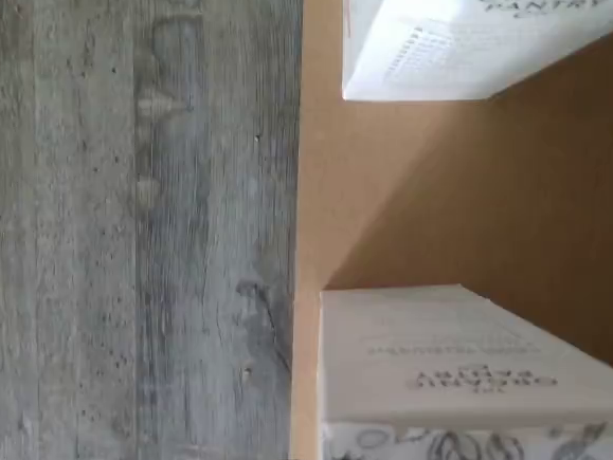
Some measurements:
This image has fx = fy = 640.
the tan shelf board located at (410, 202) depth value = 294 mm
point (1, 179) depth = 359 mm
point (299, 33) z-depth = 360 mm
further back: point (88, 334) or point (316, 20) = Point (88, 334)
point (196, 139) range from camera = 362 mm
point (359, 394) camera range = 126 mm
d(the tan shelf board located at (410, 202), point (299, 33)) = 129 mm
